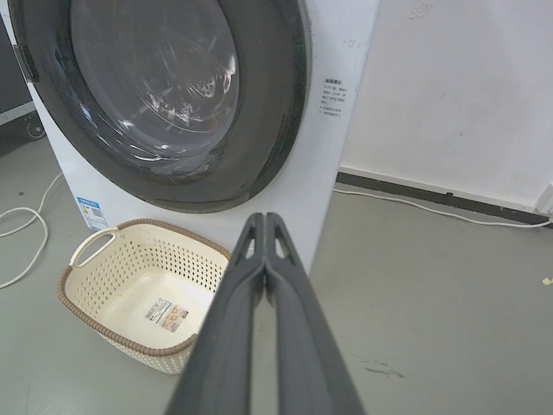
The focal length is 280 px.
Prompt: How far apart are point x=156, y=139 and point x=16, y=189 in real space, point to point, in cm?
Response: 77.9 centimeters.

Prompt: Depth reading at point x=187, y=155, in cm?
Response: 49.8 centimeters.

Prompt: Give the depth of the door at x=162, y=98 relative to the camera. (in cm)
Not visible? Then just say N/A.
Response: 48.3 centimeters.

